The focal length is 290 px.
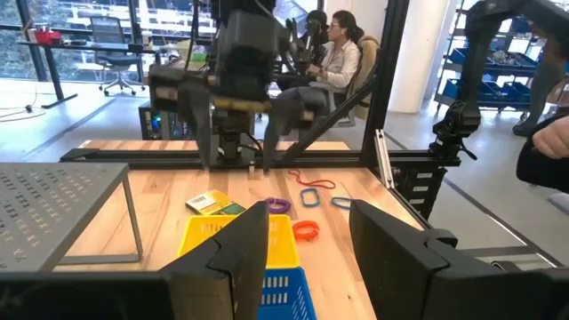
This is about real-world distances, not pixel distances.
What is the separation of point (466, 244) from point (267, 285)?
6.337ft

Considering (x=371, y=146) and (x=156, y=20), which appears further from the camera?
(x=156, y=20)

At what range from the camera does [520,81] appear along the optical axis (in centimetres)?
432.9

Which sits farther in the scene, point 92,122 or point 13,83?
point 13,83

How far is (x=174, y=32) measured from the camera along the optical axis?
3579 mm

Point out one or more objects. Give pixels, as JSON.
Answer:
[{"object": "seated person", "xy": [342, 54]}]

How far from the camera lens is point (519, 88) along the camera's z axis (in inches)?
169.09

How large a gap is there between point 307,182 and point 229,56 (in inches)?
17.17

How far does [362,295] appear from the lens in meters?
0.391

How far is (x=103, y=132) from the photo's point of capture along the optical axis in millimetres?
2966

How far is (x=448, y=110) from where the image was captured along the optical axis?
0.768 metres

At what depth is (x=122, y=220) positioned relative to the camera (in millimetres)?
501

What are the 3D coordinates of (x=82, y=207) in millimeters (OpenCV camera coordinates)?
(-198, 44, 276)

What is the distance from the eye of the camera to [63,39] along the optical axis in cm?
354.2

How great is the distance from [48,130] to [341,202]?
3471 mm

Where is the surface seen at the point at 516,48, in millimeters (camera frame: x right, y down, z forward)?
(3408, -1688, 4206)

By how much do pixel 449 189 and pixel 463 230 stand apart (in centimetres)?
60.5

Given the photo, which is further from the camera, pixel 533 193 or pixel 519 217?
pixel 533 193
